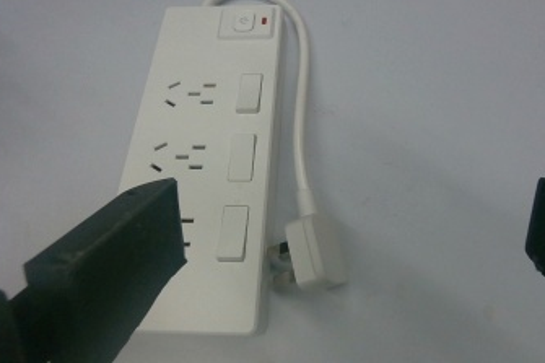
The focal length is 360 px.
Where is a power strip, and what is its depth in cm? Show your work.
Location: (204, 140)
Endpoints: (125, 162), (275, 172)
Apparent size = sqrt((275 - 125)^2 + (172 - 162)^2) = 150 px
Real size: about 8.9 cm
Depth = focal length * real size / apparent size = 360 * 8.9 / 150 = 21.4 cm
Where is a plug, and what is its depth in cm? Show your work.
Location: (306, 258)
Endpoints: (299, 219), (312, 289)
Apparent size = sqrt((312 - 299)^2 + (289 - 219)^2) = 71 px
Real size: about 3.5 cm
Depth = focal length * real size / apparent size = 360 * 3.5 / 71 = 17.7 cm
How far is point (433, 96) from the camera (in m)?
0.24
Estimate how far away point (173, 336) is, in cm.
19.1
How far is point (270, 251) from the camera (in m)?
0.19
